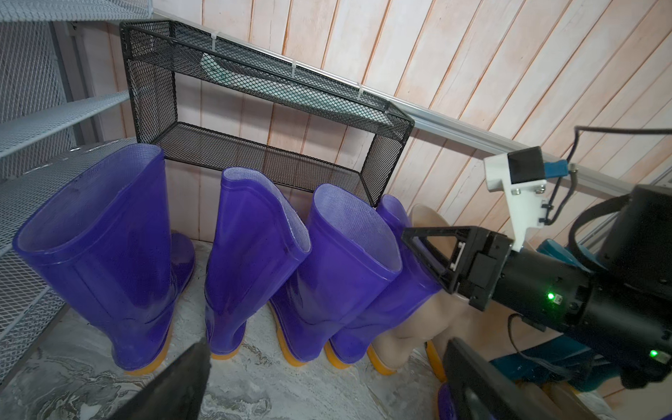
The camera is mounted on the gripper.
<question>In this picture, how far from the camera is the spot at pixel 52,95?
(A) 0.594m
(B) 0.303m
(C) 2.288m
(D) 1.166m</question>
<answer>(B) 0.303m</answer>
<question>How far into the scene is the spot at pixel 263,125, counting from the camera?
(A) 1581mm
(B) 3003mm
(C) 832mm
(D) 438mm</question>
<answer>(D) 438mm</answer>
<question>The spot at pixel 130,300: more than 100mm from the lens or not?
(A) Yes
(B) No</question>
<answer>(A) Yes</answer>
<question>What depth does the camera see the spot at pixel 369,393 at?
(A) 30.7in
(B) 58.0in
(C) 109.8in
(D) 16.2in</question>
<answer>(D) 16.2in</answer>
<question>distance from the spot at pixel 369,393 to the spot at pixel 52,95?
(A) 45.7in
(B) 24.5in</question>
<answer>(B) 24.5in</answer>
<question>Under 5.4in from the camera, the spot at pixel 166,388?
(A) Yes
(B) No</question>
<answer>(A) Yes</answer>
